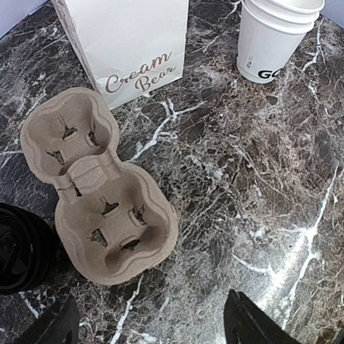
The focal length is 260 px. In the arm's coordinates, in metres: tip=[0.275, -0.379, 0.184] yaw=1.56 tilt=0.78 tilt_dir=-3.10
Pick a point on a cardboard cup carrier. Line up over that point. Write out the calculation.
Cardboard cup carrier: at (99, 208)
Where the gripper would land: (160, 282)
Error right in the picture ~ -0.063 m
Error up in the picture ~ 0.076 m
Picture right, in the arm's axes = (cos(yaw), sin(yaw)) = (cos(1.56), sin(1.56)) = (0.011, 1.000)
Picture up, in the arm's axes = (-sin(yaw), cos(yaw)) = (-1.000, 0.011)
Move = error right * picture right + error up * picture up = -0.063 * (0.011, 1.000) + 0.076 * (-1.000, 0.011) = (-0.077, -0.062) m
New position = tip + move = (0.275, -0.379) + (-0.077, -0.062) = (0.198, -0.441) m
Distance to move = sqrt((-0.077)**2 + (-0.062)**2) = 0.099 m
Lined up before moving (within 0.02 m)? 0.099 >= 0.02, so no
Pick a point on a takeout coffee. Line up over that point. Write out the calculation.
Takeout coffee: at (8, 245)
Where the gripper would land: (160, 282)
Error right in the picture ~ -0.148 m
Error up in the picture ~ 0.029 m
Picture right, in the arm's axes = (cos(yaw), sin(yaw)) = (cos(1.56), sin(1.56)) = (0.011, 1.000)
Picture up, in the arm's axes = (-sin(yaw), cos(yaw)) = (-1.000, 0.011)
Move = error right * picture right + error up * picture up = -0.148 * (0.011, 1.000) + 0.029 * (-1.000, 0.011) = (-0.031, -0.148) m
New position = tip + move = (0.275, -0.379) + (-0.031, -0.148) = (0.244, -0.527) m
Distance to move = sqrt((-0.031)**2 + (-0.148)**2) = 0.151 m
Lined up before moving (within 0.02 m)? 0.151 >= 0.02, so no
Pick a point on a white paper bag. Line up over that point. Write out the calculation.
White paper bag: at (130, 40)
Where the gripper would land: (160, 282)
Error right in the picture ~ -0.020 m
Error up in the picture ~ 0.218 m
Picture right, in the arm's axes = (cos(yaw), sin(yaw)) = (cos(1.56), sin(1.56)) = (0.011, 1.000)
Picture up, in the arm's axes = (-sin(yaw), cos(yaw)) = (-1.000, 0.011)
Move = error right * picture right + error up * picture up = -0.020 * (0.011, 1.000) + 0.218 * (-1.000, 0.011) = (-0.218, -0.018) m
New position = tip + move = (0.275, -0.379) + (-0.218, -0.018) = (0.057, -0.397) m
Distance to move = sqrt((-0.218)**2 + (-0.018)**2) = 0.219 m
Lined up before moving (within 0.02 m)? 0.219 >= 0.02, so no
